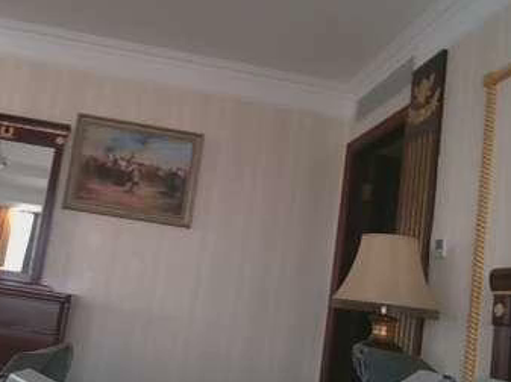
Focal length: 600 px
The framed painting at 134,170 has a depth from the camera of 377 centimeters.
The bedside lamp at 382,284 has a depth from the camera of 241 centimeters.
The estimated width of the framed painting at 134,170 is 80 centimeters.
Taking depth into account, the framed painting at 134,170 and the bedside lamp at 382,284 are 186 centimeters apart.
